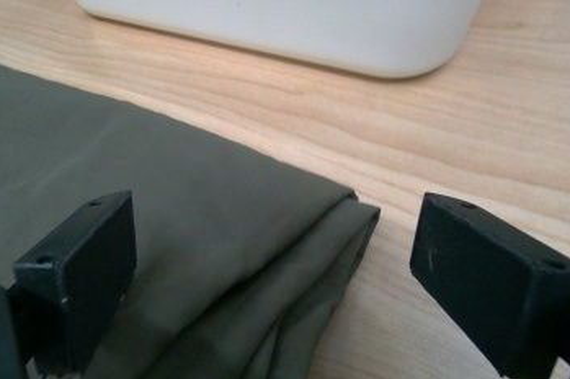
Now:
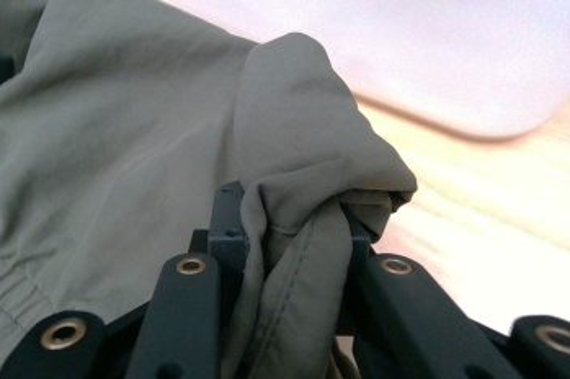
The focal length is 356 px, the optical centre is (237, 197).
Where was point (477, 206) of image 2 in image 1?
[395, 143]
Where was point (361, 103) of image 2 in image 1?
[276, 62]
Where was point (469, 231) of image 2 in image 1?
[387, 168]
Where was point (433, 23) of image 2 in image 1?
out of view
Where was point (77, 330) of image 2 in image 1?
on the gripper
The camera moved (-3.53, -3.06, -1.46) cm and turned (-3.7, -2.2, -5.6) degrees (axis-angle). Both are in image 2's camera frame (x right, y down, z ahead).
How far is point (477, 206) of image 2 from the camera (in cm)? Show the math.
Same point in image 1: (395, 143)
Lens distortion: small
With the camera's turn undone = (395, 143) rotated by (3.7, 2.2, 5.6) degrees = (419, 135)
Disparity in y = 135 − 206 = -71 px
Pixels from centre = 135 − 197 = -62 px
Depth = (focal length × move down − pixels from centre × move ahead) / disparity = (356 × (-3.06) − (-62) × (-1.46)) / (-71) = (-1089.36 − 90.52) / (-71) = -1179.88 / (-71) = 16.6 cm
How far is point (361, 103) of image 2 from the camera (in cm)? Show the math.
Same point in image 1: (276, 62)
Lens distortion: small
With the camera's turn undone = (276, 62) rotated by (3.7, 2.2, 5.6) degrees = (306, 40)
Disparity in y = 40 − 103 = -63 px
Pixels from centre = 40 − 197 = -157 px
Depth = (focal length × move down − pixels from centre × move ahead) / disparity = (356 × (-3.06) − (-157) × (-1.46)) / (-63) = (-1089.36 − 229.22) / (-63) = -1318.58 / (-63) = 20.9 cm
